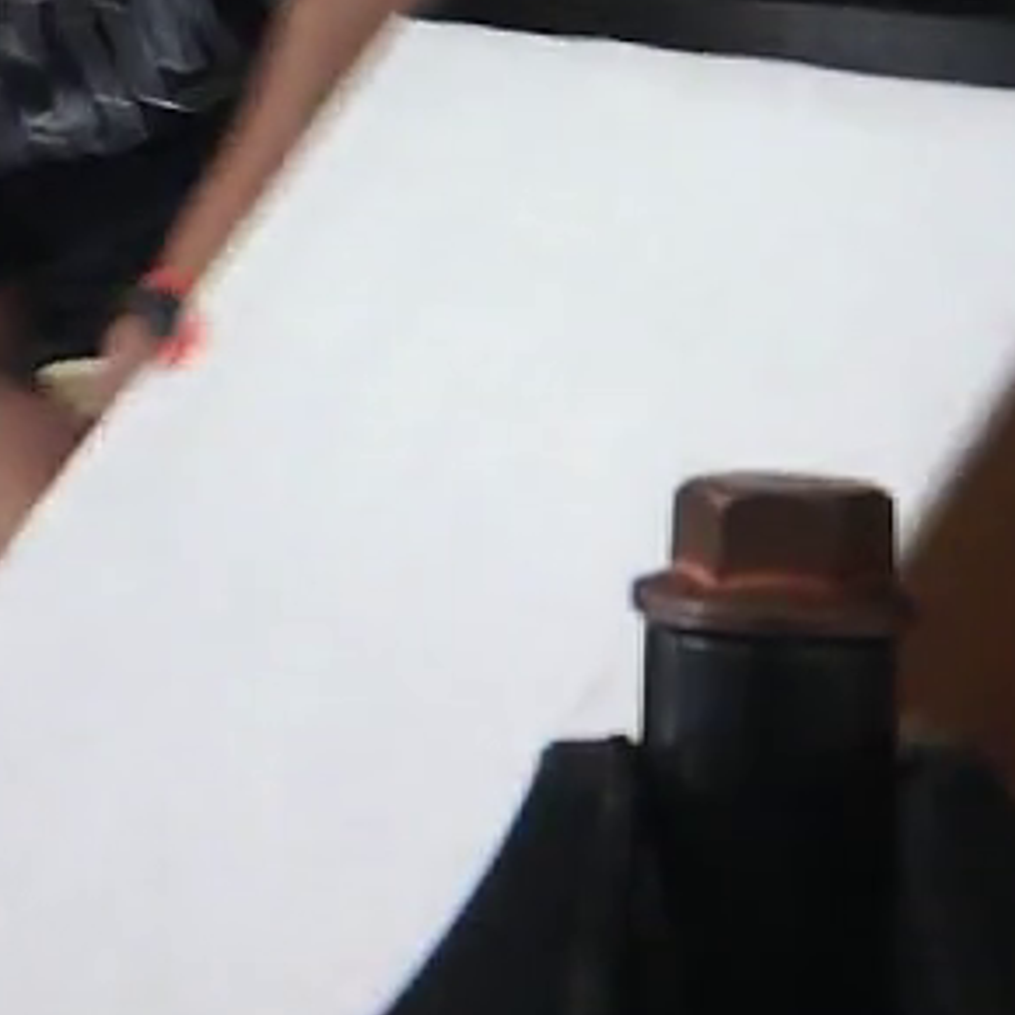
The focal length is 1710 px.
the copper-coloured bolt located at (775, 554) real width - 1.4cm.
